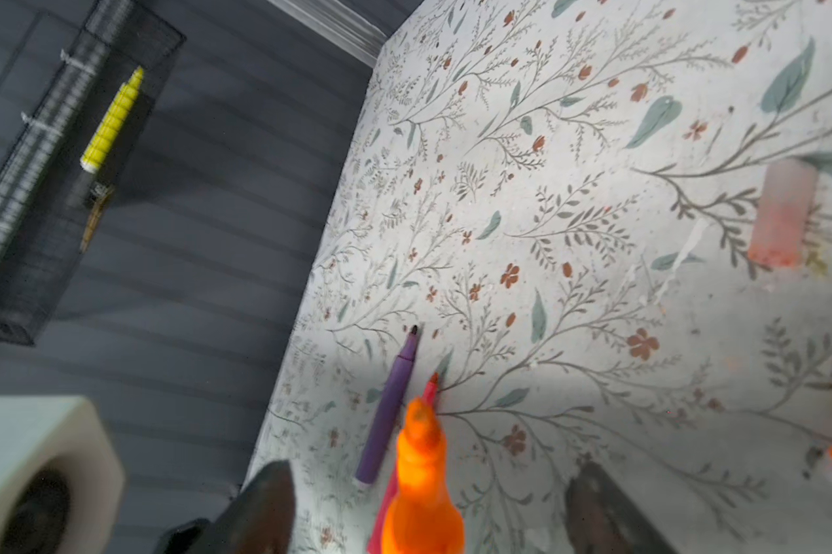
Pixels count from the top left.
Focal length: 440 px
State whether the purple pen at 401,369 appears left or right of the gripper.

left

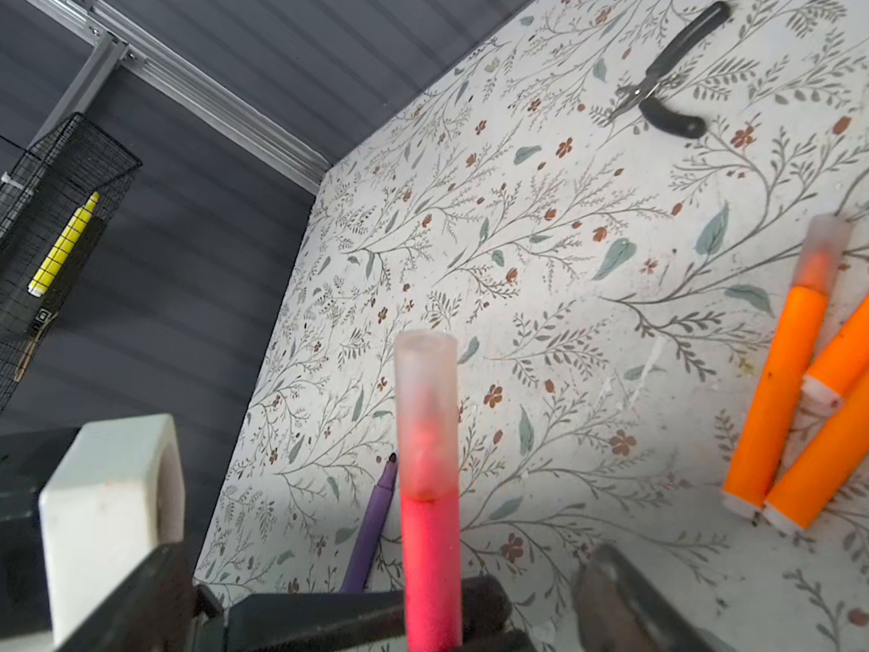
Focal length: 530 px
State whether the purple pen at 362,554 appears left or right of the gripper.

left

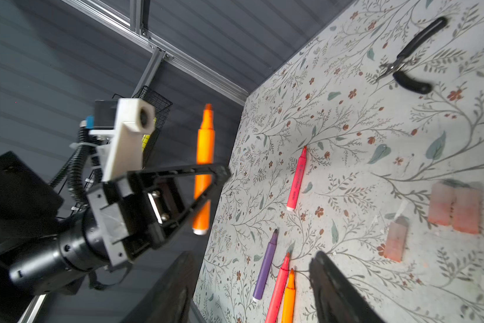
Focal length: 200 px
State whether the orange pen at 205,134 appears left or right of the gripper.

left

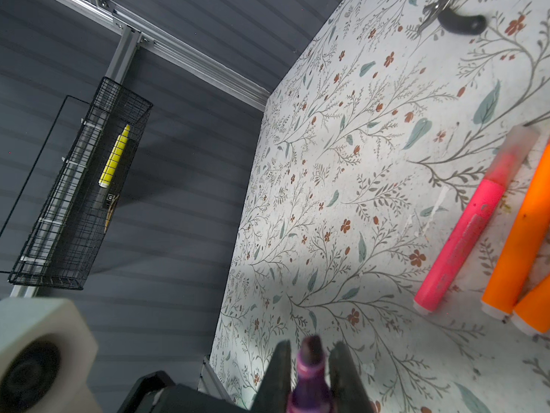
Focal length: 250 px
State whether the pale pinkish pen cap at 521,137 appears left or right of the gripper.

right

